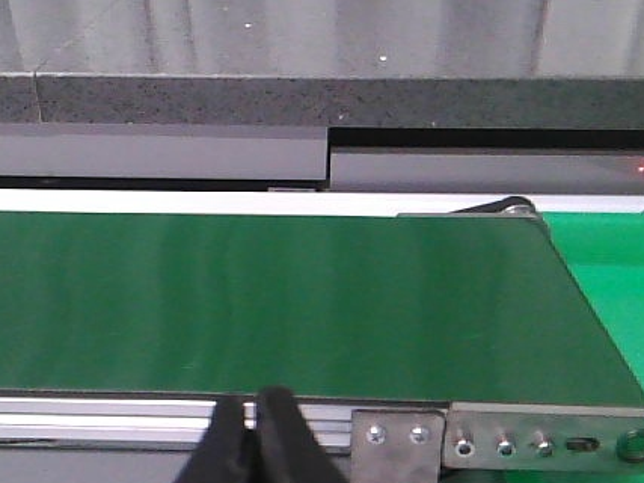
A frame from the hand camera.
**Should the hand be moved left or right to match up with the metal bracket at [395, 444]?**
Right.

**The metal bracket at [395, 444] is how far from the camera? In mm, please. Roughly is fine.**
277 millimeters.

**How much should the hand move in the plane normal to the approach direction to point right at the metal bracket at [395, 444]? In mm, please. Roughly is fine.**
Right 51 millimeters, down 95 millimeters.

